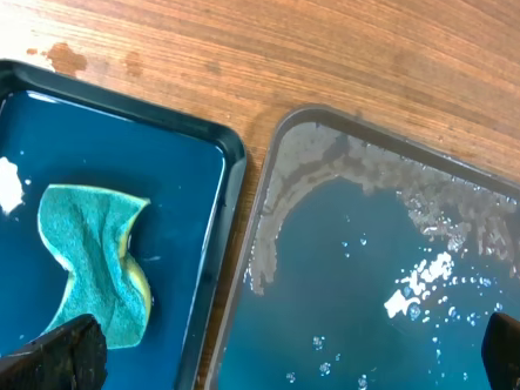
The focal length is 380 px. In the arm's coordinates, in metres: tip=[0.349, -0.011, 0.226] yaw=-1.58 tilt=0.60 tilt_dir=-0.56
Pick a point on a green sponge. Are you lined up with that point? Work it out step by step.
Green sponge: pixel (86, 214)
Spot straight below the gripper: (196, 251)
Offset right in the image ≈ -0.079 m
Offset up in the image ≈ 0.029 m
Image right, in the arm's axes = (cos(yaw), sin(yaw)) = (cos(-1.58), sin(-1.58)) = (-0.009, -1.000)
Image up, in the arm's axes = (-sin(yaw), cos(yaw)) = (1.000, -0.009)
Move = offset right * image right + offset up * image up = -0.079 * (-0.009, -1.000) + 0.029 * (1.000, -0.009) = (0.030, 0.079) m
Goal = tip + move = (0.349, -0.011) + (0.030, 0.079) = (0.379, 0.068) m
Length of the move = sqrt(0.030^2 + 0.079^2) = 0.085 m
Lined up (within 0.02 m)? 0.085 >= 0.02, so no
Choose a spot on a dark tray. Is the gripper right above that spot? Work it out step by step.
Dark tray: pixel (2, 85)
Spot straight below the gripper: (196, 251)
Offset right in the image ≈ -0.136 m
Offset up in the image ≈ 0.117 m
Image right, in the arm's axes = (cos(yaw), sin(yaw)) = (cos(-1.58), sin(-1.58)) = (-0.009, -1.000)
Image up, in the arm's axes = (-sin(yaw), cos(yaw)) = (1.000, -0.009)
Move = offset right * image right + offset up * image up = -0.136 * (-0.009, -1.000) + 0.117 * (1.000, -0.009) = (0.118, 0.135) m
Goal = tip + move = (0.349, -0.011) + (0.118, 0.135) = (0.467, 0.124) m
Length of the move = sqrt(0.118^2 + 0.135^2) = 0.179 m
Lined up (within 0.02 m)? 0.179 >= 0.02, so no
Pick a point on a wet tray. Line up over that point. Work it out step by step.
Wet tray: pixel (402, 244)
Spot straight below the gripper: (196, 251)
Offset right in the image ≈ 0.204 m
Offset up in the image ≈ 0.002 m
Image right, in the arm's axes = (cos(yaw), sin(yaw)) = (cos(-1.58), sin(-1.58)) = (-0.009, -1.000)
Image up, in the arm's axes = (-sin(yaw), cos(yaw)) = (1.000, -0.009)
Move = offset right * image right + offset up * image up = 0.204 * (-0.009, -1.000) + 0.002 * (1.000, -0.009) = (0.000, -0.204) m
Goal = tip + move = (0.349, -0.011) + (0.000, -0.204) = (0.349, -0.215) m
Length of the move = sqrt(0.000^2 + (-0.204)^2) = 0.204 m
Lined up before the move (within 0.02 m)? 0.204 >= 0.02, so no
